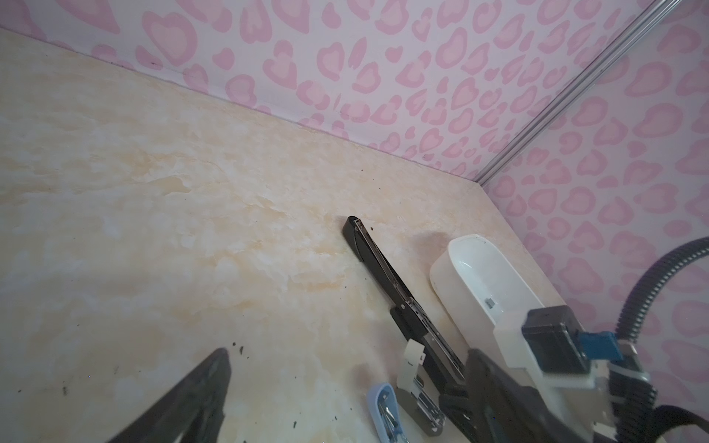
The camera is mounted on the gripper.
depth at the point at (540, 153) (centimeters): 74.6
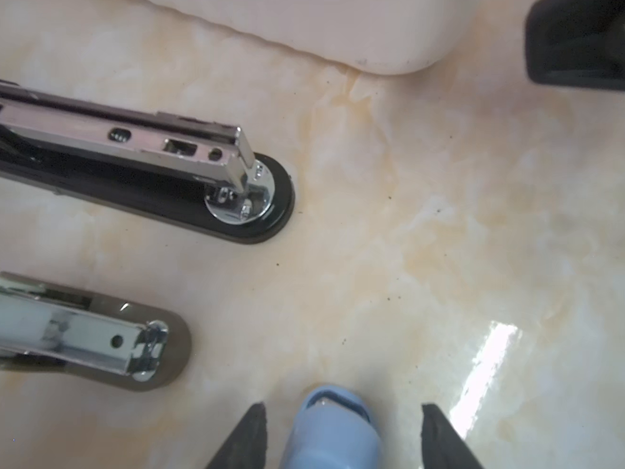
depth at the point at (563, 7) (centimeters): 5.2
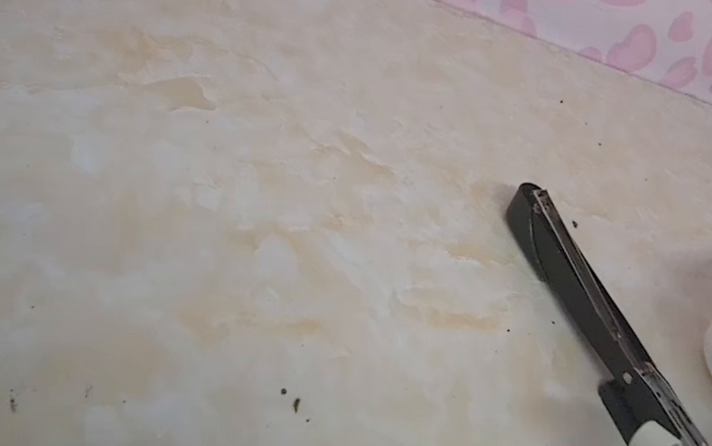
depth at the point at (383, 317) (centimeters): 35.0
